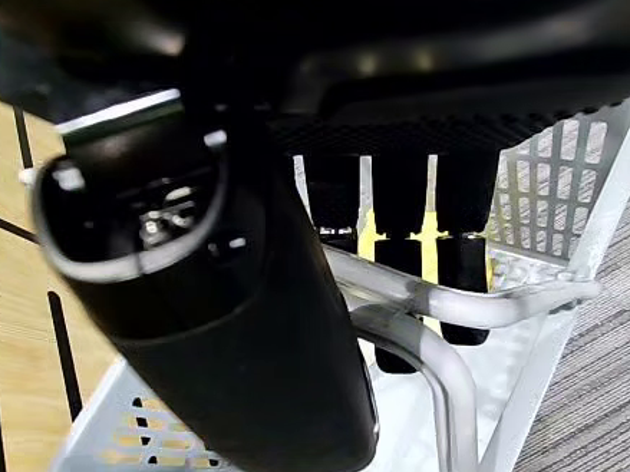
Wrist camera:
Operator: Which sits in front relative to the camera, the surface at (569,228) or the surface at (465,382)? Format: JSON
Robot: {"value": "surface at (465,382)"}
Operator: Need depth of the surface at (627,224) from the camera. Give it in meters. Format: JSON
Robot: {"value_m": 0.58}
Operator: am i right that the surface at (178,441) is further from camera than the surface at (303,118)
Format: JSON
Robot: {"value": true}
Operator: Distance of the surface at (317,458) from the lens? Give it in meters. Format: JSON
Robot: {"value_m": 0.08}
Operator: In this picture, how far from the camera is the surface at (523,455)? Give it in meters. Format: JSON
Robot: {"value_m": 0.50}
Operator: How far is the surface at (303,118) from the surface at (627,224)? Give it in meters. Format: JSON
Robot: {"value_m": 0.69}
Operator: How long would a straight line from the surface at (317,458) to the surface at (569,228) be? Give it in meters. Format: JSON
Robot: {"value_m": 0.31}
